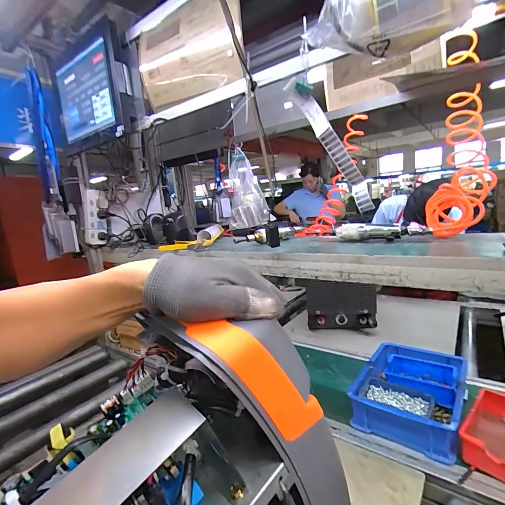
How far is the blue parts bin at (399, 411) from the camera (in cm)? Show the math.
Edge pixels: (431, 350), (431, 459)
Physical size ≈ 26.3 cm
Size in pixels = 459 − 350 = 109 px
Focal length ≈ 300 px
Distance = focal length × physical size / size in pixels = 300 × 26.3 / 109 = 72.4 cm
